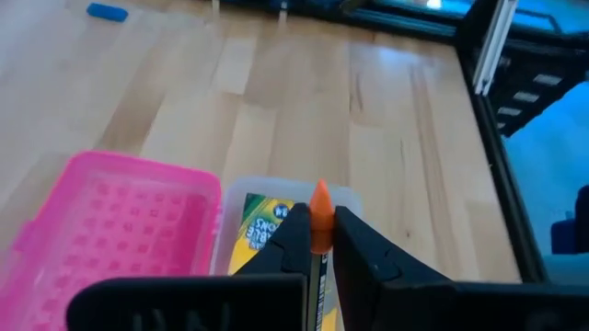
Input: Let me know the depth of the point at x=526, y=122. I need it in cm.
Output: 62.7 centimetres, roughly.
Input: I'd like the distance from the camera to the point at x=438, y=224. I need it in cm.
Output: 33.3 centimetres or so.
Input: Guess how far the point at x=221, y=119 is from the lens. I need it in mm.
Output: About 365 millimetres from the camera.
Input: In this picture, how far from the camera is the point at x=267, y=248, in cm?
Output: About 7.1 centimetres.
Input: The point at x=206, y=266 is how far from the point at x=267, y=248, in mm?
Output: Roughly 203 millimetres in a straight line.
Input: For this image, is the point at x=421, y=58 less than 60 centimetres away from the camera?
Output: yes
